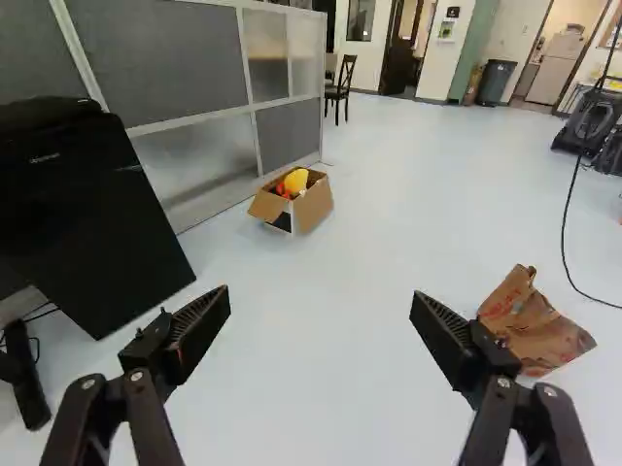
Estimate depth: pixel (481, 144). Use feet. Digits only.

10.7

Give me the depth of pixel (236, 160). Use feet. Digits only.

5.7

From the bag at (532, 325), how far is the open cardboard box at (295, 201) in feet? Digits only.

4.1

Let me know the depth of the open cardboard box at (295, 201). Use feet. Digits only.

4.7

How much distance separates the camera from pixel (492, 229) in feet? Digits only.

5.6

